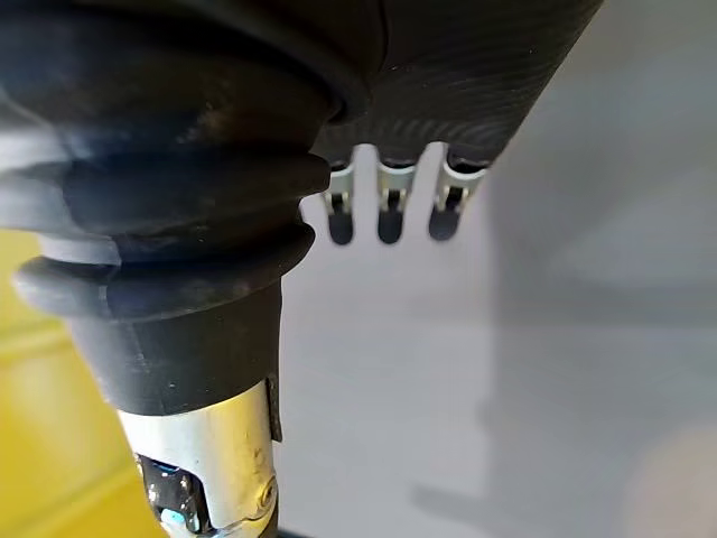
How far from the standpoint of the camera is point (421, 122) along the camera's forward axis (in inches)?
3.57

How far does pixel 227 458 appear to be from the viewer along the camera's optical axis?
0.078 m

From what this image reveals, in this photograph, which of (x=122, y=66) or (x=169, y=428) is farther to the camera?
(x=169, y=428)

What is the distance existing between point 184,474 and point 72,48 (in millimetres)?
79

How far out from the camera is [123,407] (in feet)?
0.226

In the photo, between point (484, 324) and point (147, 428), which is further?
point (484, 324)

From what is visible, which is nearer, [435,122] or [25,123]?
[25,123]

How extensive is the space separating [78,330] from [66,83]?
4.3 cm

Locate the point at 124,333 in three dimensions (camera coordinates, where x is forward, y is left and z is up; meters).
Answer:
(0.061, 0.040, -0.009)

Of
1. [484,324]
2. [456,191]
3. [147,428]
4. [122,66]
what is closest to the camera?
[122,66]

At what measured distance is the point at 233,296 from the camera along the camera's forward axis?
0.062m

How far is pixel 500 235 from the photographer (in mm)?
403

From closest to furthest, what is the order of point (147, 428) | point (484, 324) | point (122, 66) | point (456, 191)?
1. point (122, 66)
2. point (147, 428)
3. point (456, 191)
4. point (484, 324)

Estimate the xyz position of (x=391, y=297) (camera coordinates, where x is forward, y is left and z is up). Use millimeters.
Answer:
(467, -57, -20)

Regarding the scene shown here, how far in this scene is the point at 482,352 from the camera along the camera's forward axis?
431 mm

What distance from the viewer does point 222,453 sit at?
3.02 inches

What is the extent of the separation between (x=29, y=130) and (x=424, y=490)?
567 mm

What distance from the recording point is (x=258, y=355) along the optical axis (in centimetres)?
7.6

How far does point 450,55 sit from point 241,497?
0.108 m

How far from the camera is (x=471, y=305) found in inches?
16.86

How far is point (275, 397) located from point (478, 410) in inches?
16.74

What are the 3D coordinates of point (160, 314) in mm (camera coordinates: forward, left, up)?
(58, 32, -5)

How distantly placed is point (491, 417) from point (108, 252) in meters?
0.475
